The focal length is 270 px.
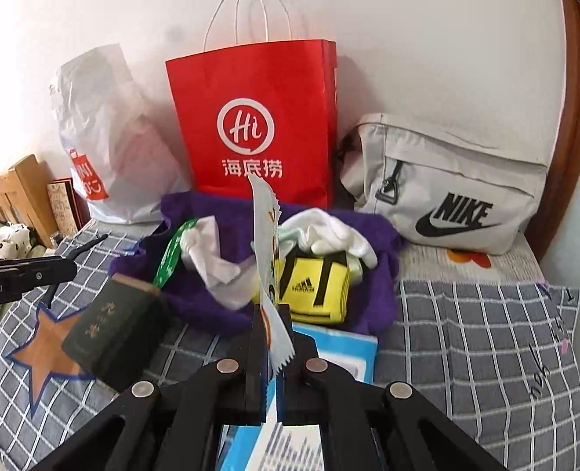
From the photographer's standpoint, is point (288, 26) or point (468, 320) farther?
point (288, 26)

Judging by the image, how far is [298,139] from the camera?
1.152ft

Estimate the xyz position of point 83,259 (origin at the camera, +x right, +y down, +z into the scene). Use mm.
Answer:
(-369, 41, 381)

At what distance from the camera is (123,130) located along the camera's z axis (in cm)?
33.4

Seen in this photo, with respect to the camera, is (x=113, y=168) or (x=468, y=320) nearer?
(x=468, y=320)

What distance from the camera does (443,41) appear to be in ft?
0.998

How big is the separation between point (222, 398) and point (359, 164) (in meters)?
0.375

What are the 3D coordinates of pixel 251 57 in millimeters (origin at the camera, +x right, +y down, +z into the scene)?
(-45, -227, 289)

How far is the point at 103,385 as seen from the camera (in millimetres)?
217

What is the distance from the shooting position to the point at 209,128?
36.5 cm

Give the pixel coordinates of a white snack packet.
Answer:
[266, 251]

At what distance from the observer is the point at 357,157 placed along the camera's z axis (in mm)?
392

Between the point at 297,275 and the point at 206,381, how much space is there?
0.245 meters

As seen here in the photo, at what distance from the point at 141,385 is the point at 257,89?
13.61 inches

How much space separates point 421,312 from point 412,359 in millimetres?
64

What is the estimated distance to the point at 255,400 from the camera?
66mm

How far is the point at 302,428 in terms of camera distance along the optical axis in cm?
15.7

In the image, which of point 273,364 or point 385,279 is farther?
point 385,279
